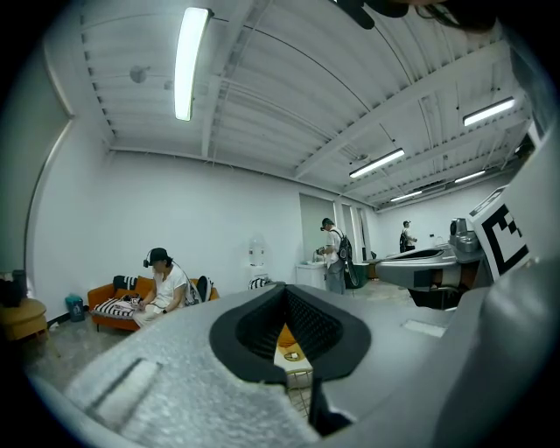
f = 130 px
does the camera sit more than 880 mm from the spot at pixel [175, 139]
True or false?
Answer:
true
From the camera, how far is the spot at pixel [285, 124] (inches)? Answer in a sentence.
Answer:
The distance between the lens and the spot at pixel [285, 124] is 63.8 in.
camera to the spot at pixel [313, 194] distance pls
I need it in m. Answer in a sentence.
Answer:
From the lens, the spot at pixel [313, 194] is about 3.260 m away.
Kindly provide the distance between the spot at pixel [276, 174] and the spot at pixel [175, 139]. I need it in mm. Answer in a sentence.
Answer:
The Euclidean distance from the spot at pixel [276, 174] to the spot at pixel [175, 139] measures 1936 mm.
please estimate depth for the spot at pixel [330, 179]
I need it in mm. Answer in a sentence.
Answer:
In camera coordinates, the spot at pixel [330, 179] has a depth of 3176 mm.
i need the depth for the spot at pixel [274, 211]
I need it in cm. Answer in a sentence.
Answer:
The spot at pixel [274, 211] is at a depth of 256.4 cm.
